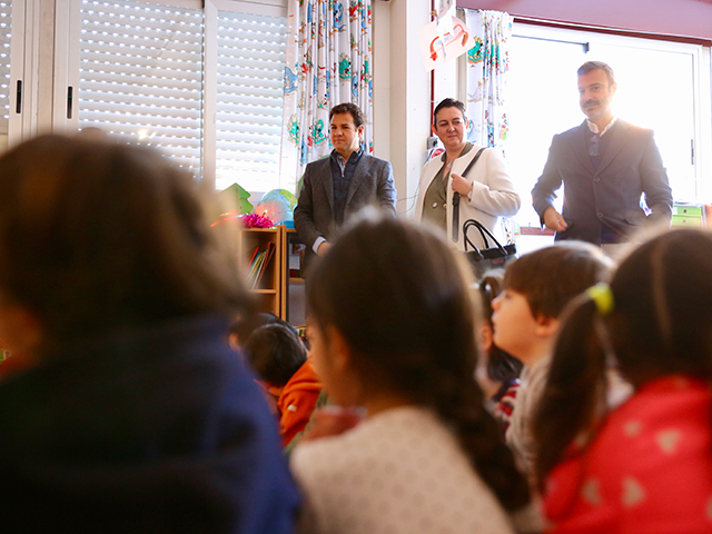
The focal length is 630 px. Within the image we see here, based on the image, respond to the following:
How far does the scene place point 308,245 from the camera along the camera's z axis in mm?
3105

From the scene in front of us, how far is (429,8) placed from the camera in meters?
4.04

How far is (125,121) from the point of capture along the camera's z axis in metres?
3.76

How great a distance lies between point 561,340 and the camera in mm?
747

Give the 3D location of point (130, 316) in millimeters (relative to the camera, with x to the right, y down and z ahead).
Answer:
(-177, 39, 492)

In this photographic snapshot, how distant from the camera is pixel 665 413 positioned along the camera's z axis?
622 mm

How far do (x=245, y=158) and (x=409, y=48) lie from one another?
126 cm

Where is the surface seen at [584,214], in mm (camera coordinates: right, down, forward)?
(914, -211, 2502)

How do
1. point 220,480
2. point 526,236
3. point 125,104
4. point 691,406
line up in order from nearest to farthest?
point 220,480, point 691,406, point 125,104, point 526,236

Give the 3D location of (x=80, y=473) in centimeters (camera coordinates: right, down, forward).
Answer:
(-19, 14, 43)

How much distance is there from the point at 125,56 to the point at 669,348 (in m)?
3.78

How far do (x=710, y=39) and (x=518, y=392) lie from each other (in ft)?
16.0

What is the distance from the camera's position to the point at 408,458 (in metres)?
0.63

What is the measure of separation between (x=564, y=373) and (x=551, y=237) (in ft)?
13.0

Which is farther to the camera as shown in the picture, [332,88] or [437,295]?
[332,88]

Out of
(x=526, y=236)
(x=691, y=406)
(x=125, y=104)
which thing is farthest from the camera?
(x=526, y=236)

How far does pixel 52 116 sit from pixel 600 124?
9.61 ft

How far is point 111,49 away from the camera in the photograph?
3717 millimetres

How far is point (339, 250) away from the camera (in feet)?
2.35

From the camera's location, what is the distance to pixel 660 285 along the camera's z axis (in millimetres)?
665

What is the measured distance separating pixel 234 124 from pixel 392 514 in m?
3.61

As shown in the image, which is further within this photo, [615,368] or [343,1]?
[343,1]
